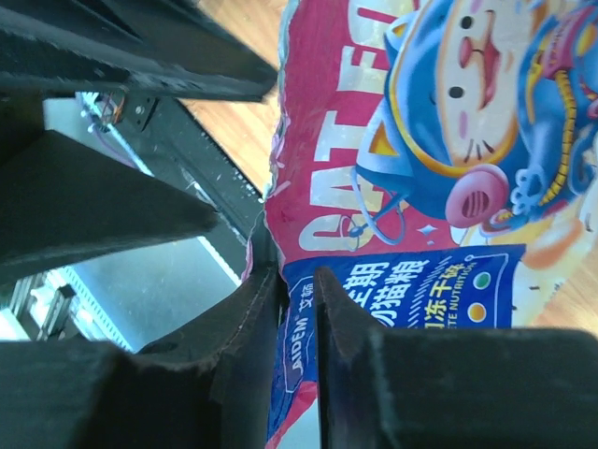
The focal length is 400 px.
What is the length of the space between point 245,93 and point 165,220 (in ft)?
0.243

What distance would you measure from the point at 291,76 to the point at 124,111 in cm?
54.6

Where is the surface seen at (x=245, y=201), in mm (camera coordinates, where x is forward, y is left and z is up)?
(521, 68, 30)

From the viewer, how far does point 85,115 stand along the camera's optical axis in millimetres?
647

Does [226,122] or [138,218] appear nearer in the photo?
[138,218]

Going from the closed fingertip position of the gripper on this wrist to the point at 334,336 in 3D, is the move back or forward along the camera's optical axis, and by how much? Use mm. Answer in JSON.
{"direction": "back", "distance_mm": 69}

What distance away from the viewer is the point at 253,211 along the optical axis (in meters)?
0.518

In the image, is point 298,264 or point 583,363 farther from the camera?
point 298,264

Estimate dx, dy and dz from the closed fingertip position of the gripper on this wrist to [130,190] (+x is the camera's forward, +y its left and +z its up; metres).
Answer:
(0.017, 0.068, 0.031)

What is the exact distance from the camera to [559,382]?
0.101 ft

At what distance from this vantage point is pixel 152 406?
4.3cm

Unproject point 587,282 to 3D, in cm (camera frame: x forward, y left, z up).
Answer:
(33.9, -25.1, -5.1)

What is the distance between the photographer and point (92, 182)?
163 mm

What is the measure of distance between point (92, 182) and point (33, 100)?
36mm

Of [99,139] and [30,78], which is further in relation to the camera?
[99,139]

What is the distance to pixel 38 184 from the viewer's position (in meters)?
0.154

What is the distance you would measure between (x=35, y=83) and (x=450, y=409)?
100mm

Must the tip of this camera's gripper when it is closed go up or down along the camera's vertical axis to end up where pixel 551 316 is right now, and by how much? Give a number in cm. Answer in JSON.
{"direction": "down", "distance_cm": 6.8}

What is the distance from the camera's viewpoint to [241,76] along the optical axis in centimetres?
11.0

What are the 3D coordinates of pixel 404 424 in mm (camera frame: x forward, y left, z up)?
(29, -8, -15)

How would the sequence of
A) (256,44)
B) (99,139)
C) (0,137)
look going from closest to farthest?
(0,137) < (256,44) < (99,139)

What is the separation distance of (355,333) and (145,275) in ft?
2.167

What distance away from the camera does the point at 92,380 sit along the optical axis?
0.033 metres

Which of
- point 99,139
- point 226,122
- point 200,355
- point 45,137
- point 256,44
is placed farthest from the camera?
point 99,139

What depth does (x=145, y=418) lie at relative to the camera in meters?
0.041

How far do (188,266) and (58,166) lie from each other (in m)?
0.467

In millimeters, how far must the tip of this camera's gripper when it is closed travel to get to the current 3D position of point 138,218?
66
